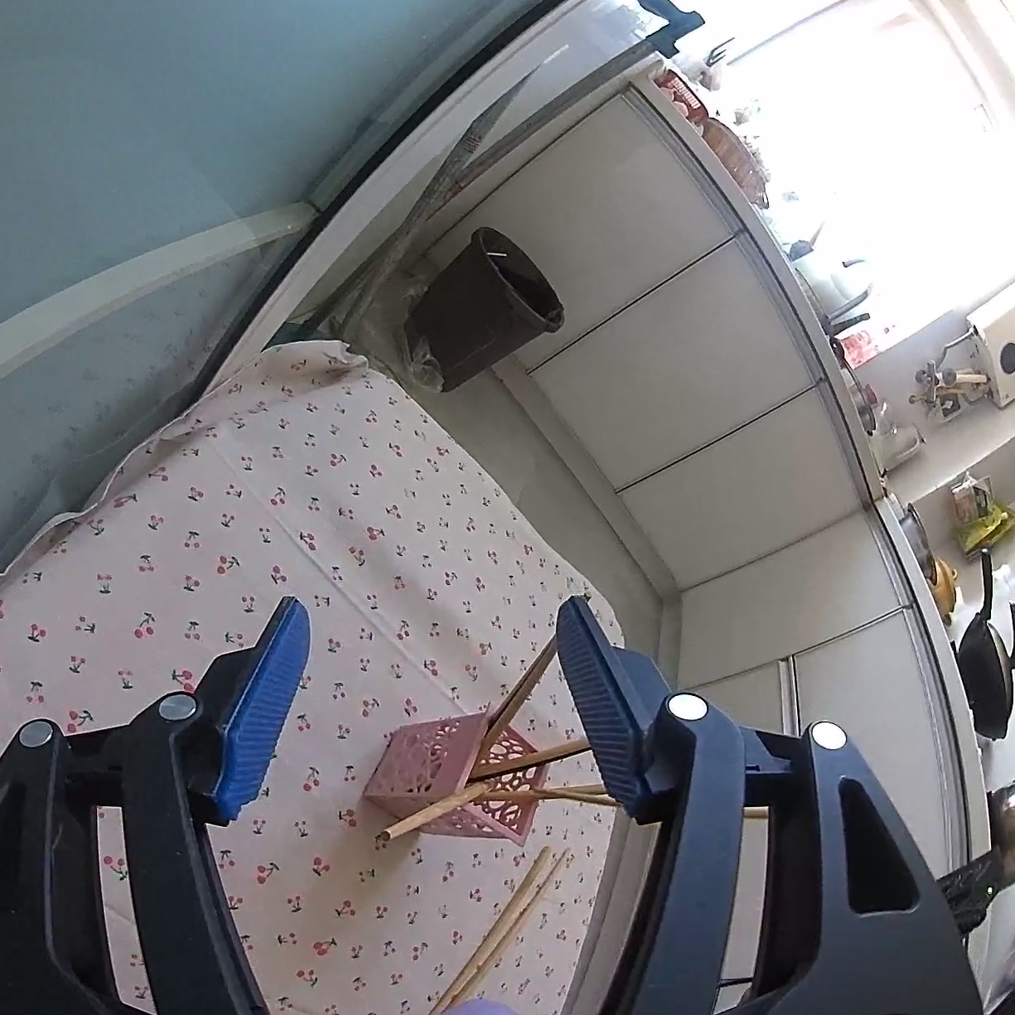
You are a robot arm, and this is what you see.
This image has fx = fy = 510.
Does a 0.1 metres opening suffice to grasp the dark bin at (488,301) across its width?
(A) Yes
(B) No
(B) No
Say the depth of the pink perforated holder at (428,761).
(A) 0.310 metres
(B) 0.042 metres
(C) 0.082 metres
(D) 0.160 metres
(A) 0.310 metres
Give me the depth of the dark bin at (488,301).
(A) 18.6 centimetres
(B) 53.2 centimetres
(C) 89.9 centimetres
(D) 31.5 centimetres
(C) 89.9 centimetres
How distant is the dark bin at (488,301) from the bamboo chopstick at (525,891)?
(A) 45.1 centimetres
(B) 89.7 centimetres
(B) 89.7 centimetres
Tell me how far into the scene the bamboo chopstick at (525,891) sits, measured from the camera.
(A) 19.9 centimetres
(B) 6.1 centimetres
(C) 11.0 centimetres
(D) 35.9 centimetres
(D) 35.9 centimetres
